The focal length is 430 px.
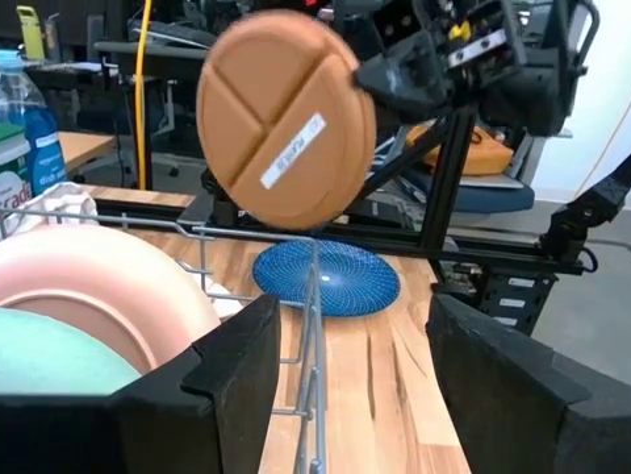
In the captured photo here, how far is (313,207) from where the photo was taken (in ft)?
1.223

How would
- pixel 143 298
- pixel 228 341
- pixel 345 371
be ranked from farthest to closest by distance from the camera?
1. pixel 345 371
2. pixel 143 298
3. pixel 228 341

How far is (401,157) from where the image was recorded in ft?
2.288

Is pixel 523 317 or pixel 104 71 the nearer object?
pixel 523 317

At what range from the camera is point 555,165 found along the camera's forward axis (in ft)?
10.378

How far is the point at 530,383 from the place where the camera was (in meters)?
0.063

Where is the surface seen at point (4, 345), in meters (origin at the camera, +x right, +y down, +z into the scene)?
(-0.123, 0.043, 0.162)

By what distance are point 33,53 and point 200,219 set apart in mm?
2012

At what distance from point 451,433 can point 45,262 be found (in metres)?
0.390

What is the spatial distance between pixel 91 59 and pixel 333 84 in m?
2.339

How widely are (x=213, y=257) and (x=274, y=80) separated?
1.325ft

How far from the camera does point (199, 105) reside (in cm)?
39.0

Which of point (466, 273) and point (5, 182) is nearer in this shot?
point (5, 182)

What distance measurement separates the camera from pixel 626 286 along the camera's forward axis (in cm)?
231.2

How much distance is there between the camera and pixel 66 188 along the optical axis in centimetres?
59.5

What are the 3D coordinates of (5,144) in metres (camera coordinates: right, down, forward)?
(-0.380, -0.114, 0.508)

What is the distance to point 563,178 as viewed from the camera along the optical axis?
123.94 inches

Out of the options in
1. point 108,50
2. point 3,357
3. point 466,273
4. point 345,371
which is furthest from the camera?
point 108,50

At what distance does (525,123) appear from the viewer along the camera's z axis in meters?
0.395

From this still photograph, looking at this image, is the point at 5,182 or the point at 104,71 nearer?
the point at 5,182

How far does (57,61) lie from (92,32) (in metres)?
0.363

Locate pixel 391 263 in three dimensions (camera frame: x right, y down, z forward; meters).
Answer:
(0.129, 0.046, 0.735)

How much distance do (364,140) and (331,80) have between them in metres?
0.051
